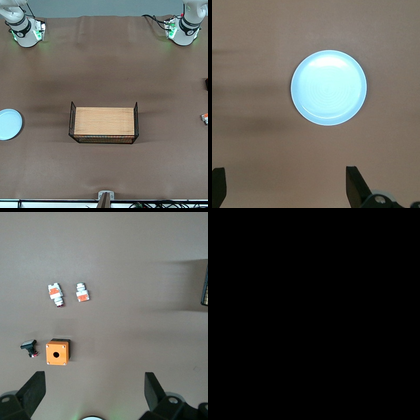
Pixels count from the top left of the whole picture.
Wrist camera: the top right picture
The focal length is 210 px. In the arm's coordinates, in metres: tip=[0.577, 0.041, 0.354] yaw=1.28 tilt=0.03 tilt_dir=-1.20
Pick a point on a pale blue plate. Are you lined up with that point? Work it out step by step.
Pale blue plate: pixel (328, 87)
Going straight down, the gripper lands at: (297, 100)
Error right in the picture ≈ 0.079 m
Error up in the picture ≈ 0.033 m
Picture right, in the arm's axes = (cos(yaw), sin(yaw)) = (cos(1.28), sin(1.28)) = (0.287, 0.958)
Picture up, in the arm's axes = (-sin(yaw), cos(yaw)) = (-0.958, 0.287)
Move = error right × picture right + error up × picture up = 0.079 × (0.287, 0.958) + 0.033 × (-0.958, 0.287) = (-0.009, 0.085) m
Goal = tip + move = (0.577, 0.041) + (-0.009, 0.085) = (0.568, 0.126) m
Distance to move = √((-0.009)² + 0.085²) = 0.085 m
Lined up (within 0.02 m)? 0.085 ≥ 0.02, so no
